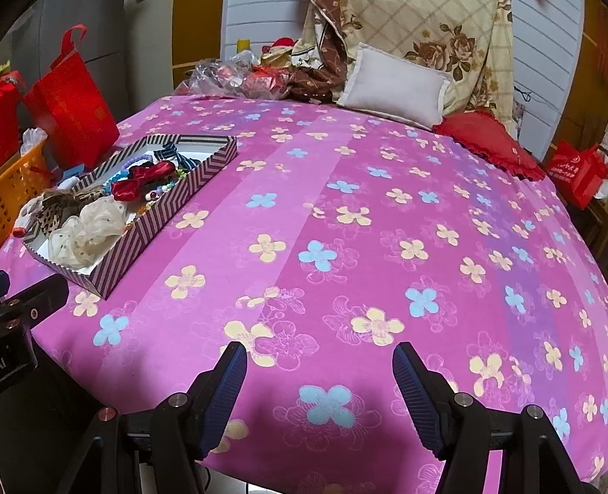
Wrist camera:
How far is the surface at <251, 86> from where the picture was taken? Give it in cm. It's about 88.1 centimeters away.
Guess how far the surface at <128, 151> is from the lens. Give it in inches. The camera is 16.2 inches from the surface at <128, 151>.
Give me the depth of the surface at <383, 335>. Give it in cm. Maybe 20.8 centimeters.
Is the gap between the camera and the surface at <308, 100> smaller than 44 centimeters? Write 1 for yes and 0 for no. 0
